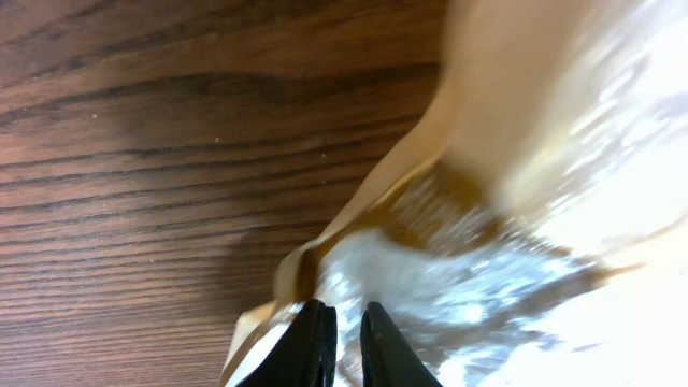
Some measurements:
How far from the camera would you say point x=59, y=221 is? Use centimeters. About 9.3 cm
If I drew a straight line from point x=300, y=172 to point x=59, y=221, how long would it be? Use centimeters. About 6.9 cm
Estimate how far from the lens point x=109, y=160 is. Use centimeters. About 8.1 cm
